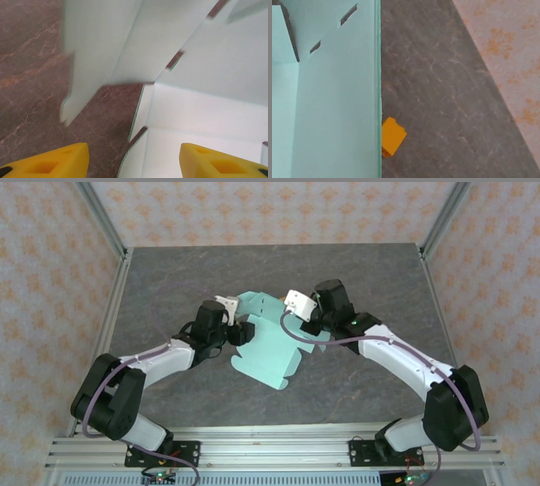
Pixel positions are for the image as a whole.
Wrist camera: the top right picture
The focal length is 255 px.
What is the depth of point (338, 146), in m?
0.127
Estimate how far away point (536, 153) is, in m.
0.468
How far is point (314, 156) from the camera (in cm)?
14.9
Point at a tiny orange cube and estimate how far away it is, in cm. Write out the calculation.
Pixel: (393, 136)
Edge pixels: (394, 118), (394, 154)
Size in the image = 154 - 118 = 36 px
Real size ≈ 4.5 cm
Depth = focal length · real size / size in the image = 255 · 4.5 / 36 = 31.9 cm
